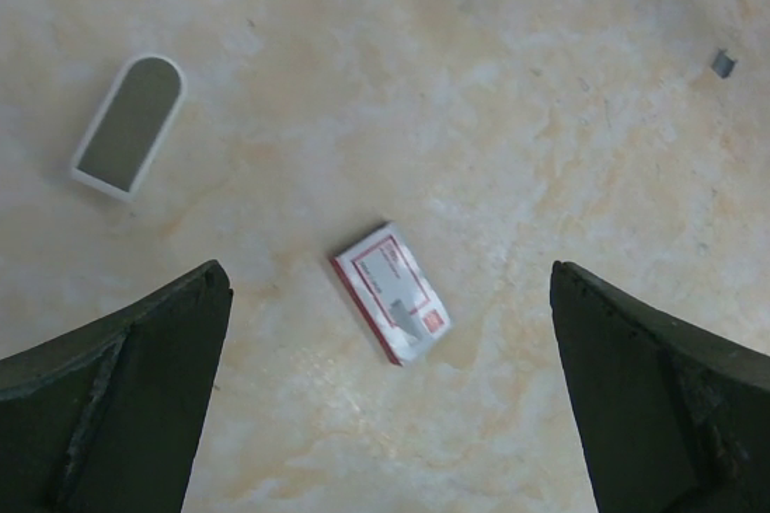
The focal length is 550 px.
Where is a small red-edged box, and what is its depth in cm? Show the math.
Pixel: (377, 269)
Opposite edges: (362, 242), (427, 350)
Size in pixels = √((427 - 362)² + (350 - 242)²) = 126 px
True size ≈ 6.8 cm
Depth = focal length · true size / size in pixels = 550 · 6.8 / 126 = 29.7 cm
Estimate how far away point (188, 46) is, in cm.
28.0
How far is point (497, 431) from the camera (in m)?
0.32
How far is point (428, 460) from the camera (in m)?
0.30
